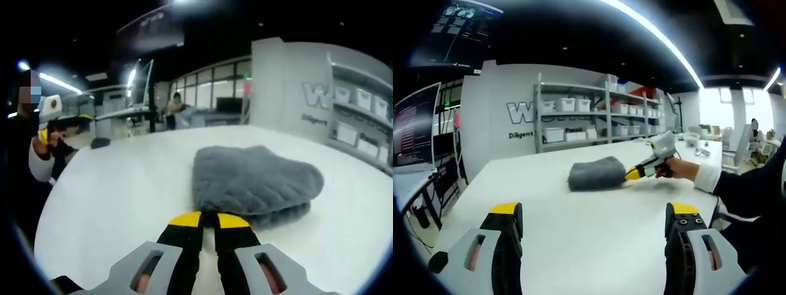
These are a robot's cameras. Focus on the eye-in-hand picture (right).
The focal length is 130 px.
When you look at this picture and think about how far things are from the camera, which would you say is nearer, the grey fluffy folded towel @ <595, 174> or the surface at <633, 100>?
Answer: the grey fluffy folded towel @ <595, 174>
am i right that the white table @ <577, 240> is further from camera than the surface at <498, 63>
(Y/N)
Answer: N
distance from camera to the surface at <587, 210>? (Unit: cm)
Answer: about 28.9 cm
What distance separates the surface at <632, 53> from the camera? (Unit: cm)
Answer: about 244.2 cm
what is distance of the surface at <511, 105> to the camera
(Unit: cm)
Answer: about 224.6 cm
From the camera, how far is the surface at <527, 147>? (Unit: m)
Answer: about 2.533 m
